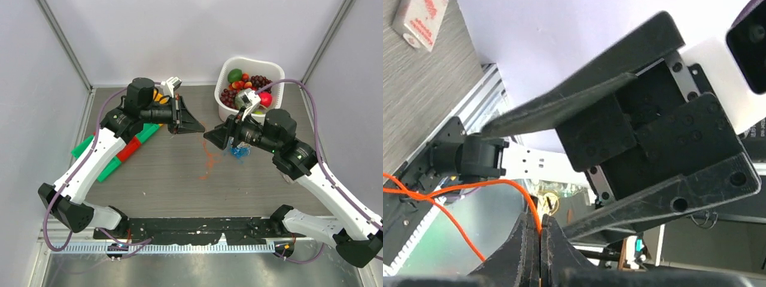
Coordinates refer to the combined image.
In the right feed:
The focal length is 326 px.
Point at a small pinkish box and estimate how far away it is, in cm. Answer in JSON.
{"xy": [420, 12], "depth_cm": 52.6}
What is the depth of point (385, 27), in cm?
49.7
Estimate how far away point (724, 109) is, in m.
0.194
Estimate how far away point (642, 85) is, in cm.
20.9
